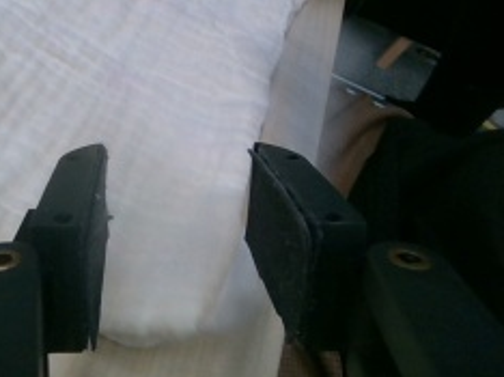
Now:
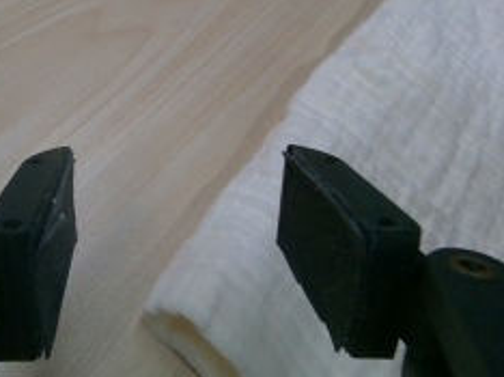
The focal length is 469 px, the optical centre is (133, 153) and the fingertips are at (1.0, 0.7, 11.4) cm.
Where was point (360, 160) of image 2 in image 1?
[32, 25]
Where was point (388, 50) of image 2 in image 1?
out of view
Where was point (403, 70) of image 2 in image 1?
out of view
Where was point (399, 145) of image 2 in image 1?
[74, 13]
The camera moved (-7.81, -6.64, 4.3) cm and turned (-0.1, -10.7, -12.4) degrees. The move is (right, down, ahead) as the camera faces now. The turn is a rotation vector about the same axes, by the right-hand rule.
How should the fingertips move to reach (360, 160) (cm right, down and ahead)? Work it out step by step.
Same point in image 1: (32, 25)
Lens distortion: small
Corrected for the turn = (32, 25) rotated by (0.1, 10.7, 12.4) degrees = (150, 17)
Shift in x = 150 − 360 = -210 px
Pixels from centre = 150 − 133 = 17 px
Depth = (focal length × move right − pixels from centre × move ahead) ÷ shift = (469 × (-7.81) − 17 × 4.3) ÷ (-210) = (-3662.89 − 73.1) ÷ (-210) = -3735.99 ÷ (-210) = 17.8 cm
Right of the camera = (x − centre x) × depth ÷ focal length = (360 − 133) × 17.8 ÷ 469 = 8.6 cm
Down from the camera = (y − centre y) × depth ÷ focal length = (160 − 153) × 17.8 ÷ 469 = 0.3 cm
From the fingertips = (right, down, depth) − fingertips = (8.6, 0.3, 17.8) − (1.0, 0.7, 11.4) = (7.6, -0.4, 6.4) cm
Is that point where the fingertips would close? no
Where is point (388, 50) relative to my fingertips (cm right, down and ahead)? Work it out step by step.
Same point in image 1: out of view, so can't triangulate
Depth by eye ≈ 20.6 cm
Right of the camera = (x − centre x) × depth ÷ focal length = (388 − 133) × 20.6 ÷ 469 = 11.2 cm
Down from the camera = (y − centre y) × depth ÷ focal length = (50 − 153) × 20.6 ÷ 469 = -4.5 cm
From the fingertips = (right, down, depth) − fingertips = (11.2, -4.5, 20.6) − (1.0, 0.7, 11.4) = (10.2, -5.2, 9.2) cm
Is that point where the fingertips would close? no
